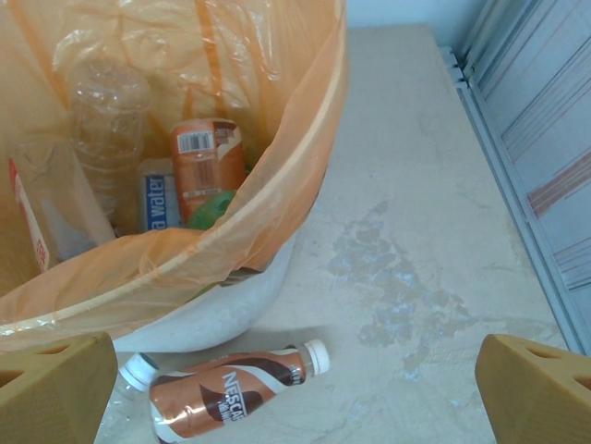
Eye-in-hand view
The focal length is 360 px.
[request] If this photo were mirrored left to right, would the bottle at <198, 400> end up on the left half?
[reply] no
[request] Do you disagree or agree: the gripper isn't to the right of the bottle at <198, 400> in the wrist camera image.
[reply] disagree
